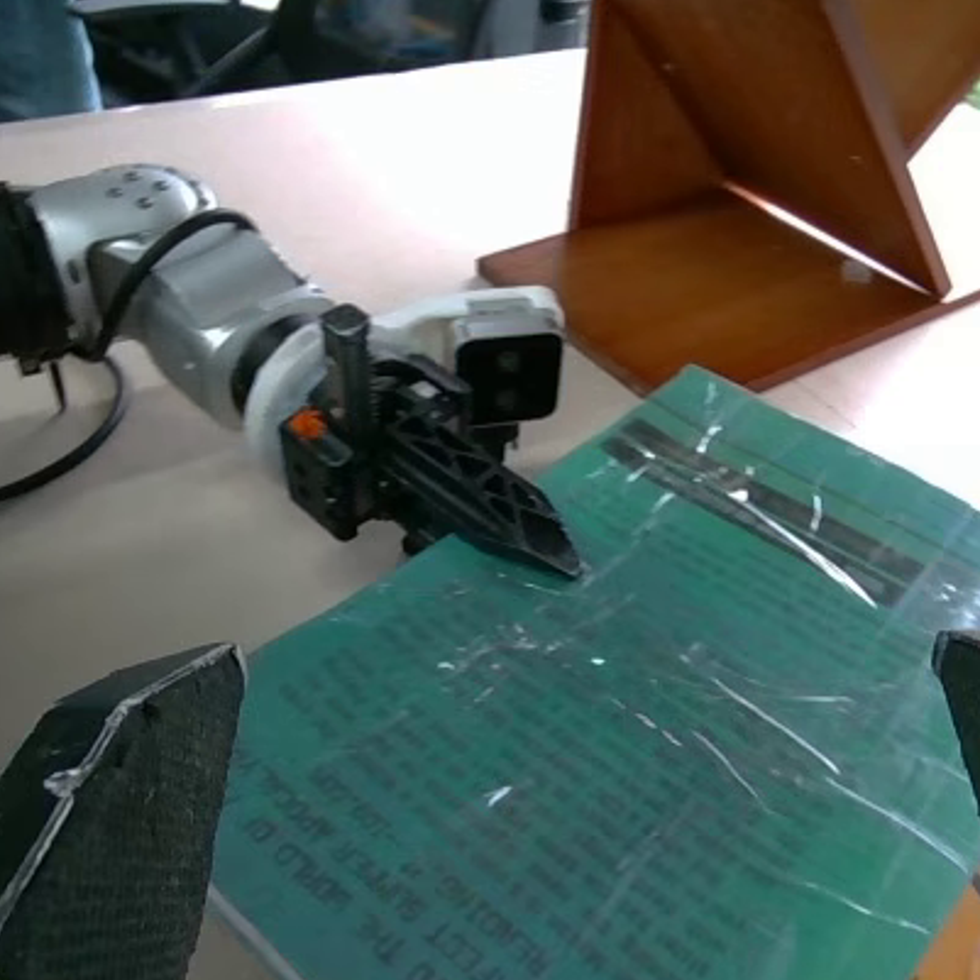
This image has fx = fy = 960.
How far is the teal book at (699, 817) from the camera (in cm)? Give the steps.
Actual span ≈ 15.6 cm
Opposite edges: (342, 605), (924, 950)
Span in pixels = √((924 − 342)² + (950 − 605)²) = 677 px
Depth = focal length × actual span ÷ span in pixels = 960 × 15.6 ÷ 677 = 22.1 cm
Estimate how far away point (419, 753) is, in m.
0.220
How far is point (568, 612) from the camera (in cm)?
25.5
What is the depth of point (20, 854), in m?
0.062
